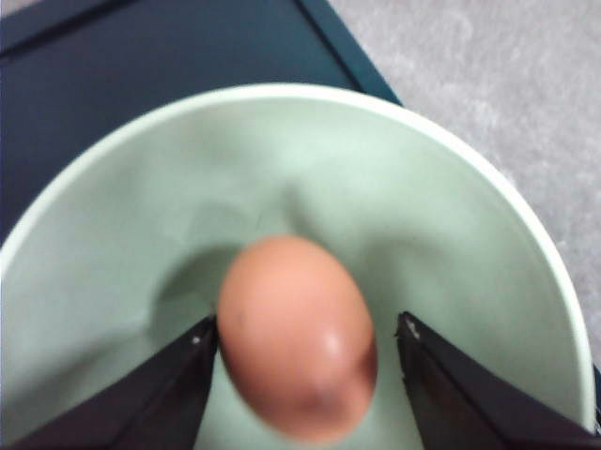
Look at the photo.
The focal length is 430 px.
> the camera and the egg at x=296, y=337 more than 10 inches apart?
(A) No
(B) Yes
A
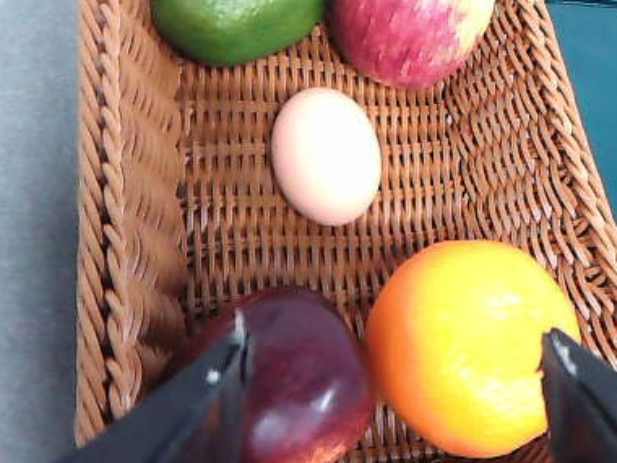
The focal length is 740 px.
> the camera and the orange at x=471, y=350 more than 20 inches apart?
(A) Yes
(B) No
B
